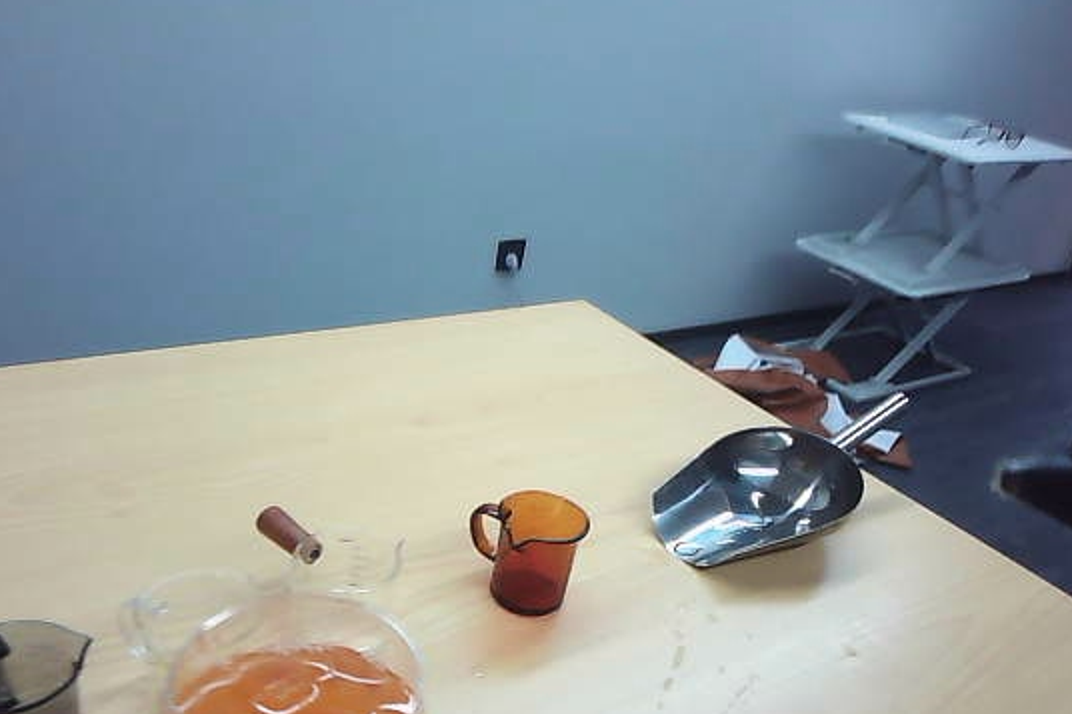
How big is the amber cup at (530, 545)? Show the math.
Actual size: about 7.8 cm
Edges: (530, 491), (530, 613)
Apparent size = 613 - 491 = 122 px
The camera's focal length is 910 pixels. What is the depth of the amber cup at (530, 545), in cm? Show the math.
Distance from the camera = focal length * actual size / apparent size = 910 * 7.8 / 122 = 58.2 cm
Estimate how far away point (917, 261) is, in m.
3.082
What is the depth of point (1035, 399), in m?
3.204
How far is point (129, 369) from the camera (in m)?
0.770
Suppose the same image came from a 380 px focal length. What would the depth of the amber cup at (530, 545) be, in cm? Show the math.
Distance from the camera = focal length * actual size / apparent size = 380 * 7.8 / 122 = 24.3 cm
